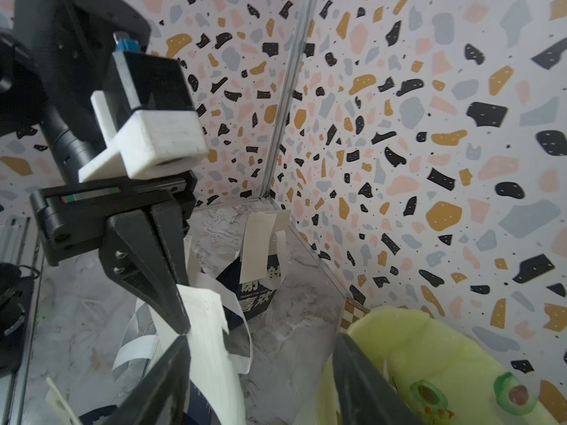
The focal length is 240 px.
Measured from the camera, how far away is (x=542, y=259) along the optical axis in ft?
1.388

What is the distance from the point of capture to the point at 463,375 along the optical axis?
1.102 ft

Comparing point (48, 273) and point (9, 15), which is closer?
point (9, 15)

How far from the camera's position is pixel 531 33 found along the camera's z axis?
1.299 feet

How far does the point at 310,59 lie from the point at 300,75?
59 mm

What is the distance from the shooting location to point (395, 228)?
612 millimetres

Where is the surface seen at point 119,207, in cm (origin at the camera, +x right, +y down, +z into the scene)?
(-10.3, -0.3, 14.0)

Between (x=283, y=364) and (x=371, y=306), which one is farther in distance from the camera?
(x=371, y=306)

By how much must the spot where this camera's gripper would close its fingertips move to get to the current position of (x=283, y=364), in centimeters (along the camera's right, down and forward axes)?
(0.5, 26.2, 43.1)

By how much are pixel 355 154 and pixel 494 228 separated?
32.5 cm

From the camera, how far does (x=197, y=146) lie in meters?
0.114

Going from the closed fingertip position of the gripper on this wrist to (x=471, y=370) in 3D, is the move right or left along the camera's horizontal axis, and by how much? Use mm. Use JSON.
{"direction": "right", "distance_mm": 248}

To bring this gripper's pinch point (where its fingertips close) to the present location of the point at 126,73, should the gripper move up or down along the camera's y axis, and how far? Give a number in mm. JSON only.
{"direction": "up", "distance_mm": 108}

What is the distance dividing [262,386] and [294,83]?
2.639ft

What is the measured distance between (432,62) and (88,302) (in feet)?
2.844

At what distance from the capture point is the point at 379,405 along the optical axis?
0.217 ft

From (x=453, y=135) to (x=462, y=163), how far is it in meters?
0.054

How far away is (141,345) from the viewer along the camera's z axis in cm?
27.1

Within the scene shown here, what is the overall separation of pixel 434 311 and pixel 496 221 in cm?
22.4

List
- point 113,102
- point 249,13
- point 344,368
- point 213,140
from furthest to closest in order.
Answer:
1. point 213,140
2. point 249,13
3. point 113,102
4. point 344,368

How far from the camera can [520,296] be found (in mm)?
450

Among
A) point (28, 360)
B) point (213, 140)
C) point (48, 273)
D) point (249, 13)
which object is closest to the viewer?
point (28, 360)

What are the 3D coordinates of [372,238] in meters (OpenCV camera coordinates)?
(0.237, 0.066, 0.666)

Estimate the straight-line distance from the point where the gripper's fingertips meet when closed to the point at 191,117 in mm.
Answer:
103

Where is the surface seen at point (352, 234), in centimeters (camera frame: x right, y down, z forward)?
(19.7, 6.1, 72.0)

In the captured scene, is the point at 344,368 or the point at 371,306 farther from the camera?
the point at 371,306

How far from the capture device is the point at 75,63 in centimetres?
14.5
